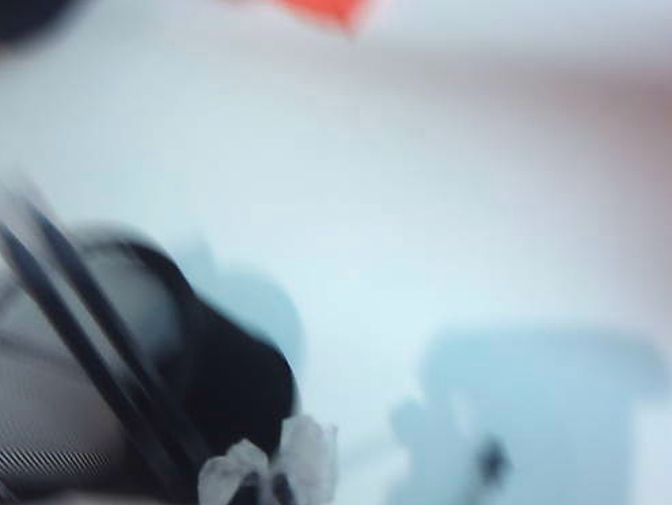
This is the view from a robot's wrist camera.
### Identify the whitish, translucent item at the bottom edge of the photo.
It is a pale, crinkled, petal-like piece with two lobes, but exactly what it is isn't clear.

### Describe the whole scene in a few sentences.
A blurry close-up shows a pale, bluish-white surface with soft blue shadows on the right. At the lower left is a dark, rounded object with a fine mesh-like texture and two dark diagonal bars, next to a whitish, petal-like piece. A bit of orange-red shows at the top edge, and a dark shape sits in the upper left corner.

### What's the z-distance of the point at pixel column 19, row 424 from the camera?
18.9 centimeters.

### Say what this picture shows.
It shows a blurry close view of a pale surface with bluish shadows, a dark rounded object with a mesh-like texture at the lower left, and a small patch of orange-red at the top.

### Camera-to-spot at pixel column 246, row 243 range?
30.3 centimeters.

